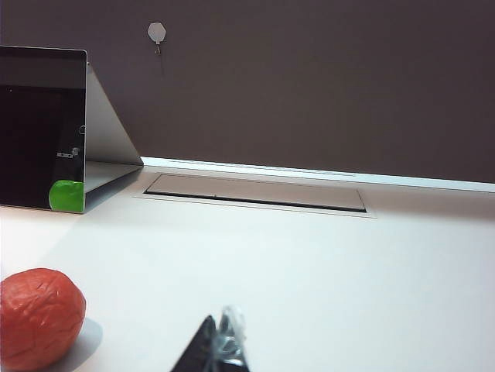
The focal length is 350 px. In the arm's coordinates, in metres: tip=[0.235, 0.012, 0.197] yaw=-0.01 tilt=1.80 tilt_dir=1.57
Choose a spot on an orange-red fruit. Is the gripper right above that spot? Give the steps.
Orange-red fruit: at (39, 318)
Where the gripper would land: below the picture
Error right in the picture ≈ -0.144 m
Error up in the picture ≈ 0.132 m
Picture right, in the arm's axes = (cos(yaw), sin(yaw)) = (cos(-0.01), sin(-0.01)) = (1.000, -0.010)
Picture up, in the arm's axes = (-sin(yaw), cos(yaw)) = (0.010, 1.000)
Move = error right × picture right + error up × picture up = -0.144 × (1.000, -0.010) + 0.132 × (0.010, 1.000) = (-0.143, 0.133) m
New position = tip + move = (0.235, 0.012) + (-0.143, 0.133) = (0.092, 0.145) m
Distance to move = √((-0.143)² + 0.133²) = 0.195 m
Lined up (within 0.02 m)? 0.195 ≥ 0.02, so no
